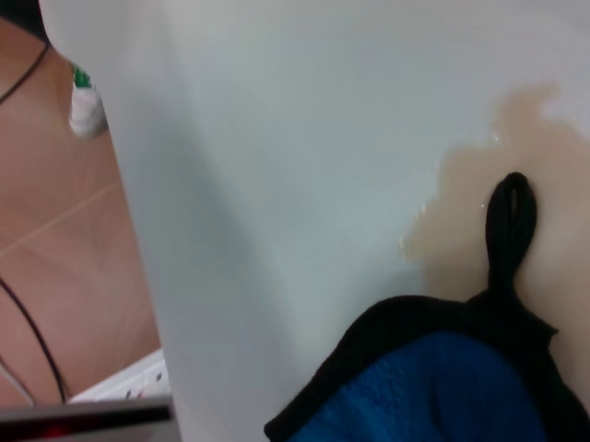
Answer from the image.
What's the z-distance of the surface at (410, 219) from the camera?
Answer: 238 millimetres
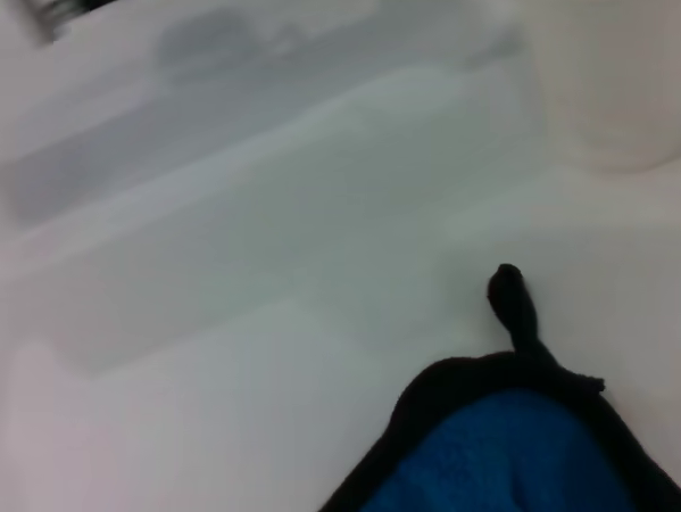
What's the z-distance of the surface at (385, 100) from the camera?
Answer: 300 millimetres
